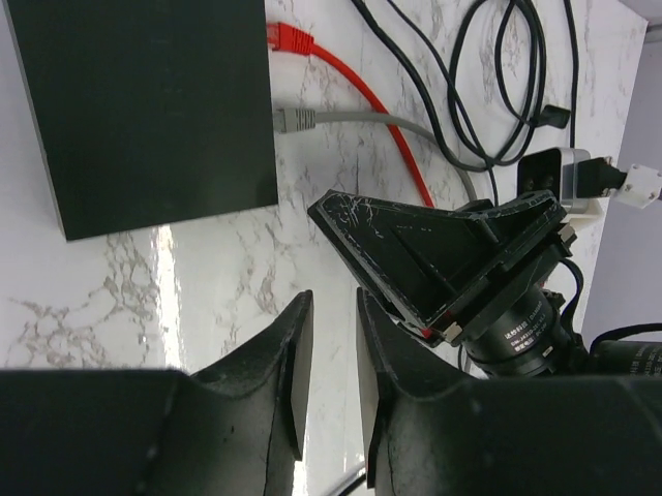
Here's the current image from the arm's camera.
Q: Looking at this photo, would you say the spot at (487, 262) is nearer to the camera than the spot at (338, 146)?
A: Yes.
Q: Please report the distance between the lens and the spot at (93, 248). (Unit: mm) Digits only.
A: 191
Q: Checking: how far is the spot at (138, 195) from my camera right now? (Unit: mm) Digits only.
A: 174
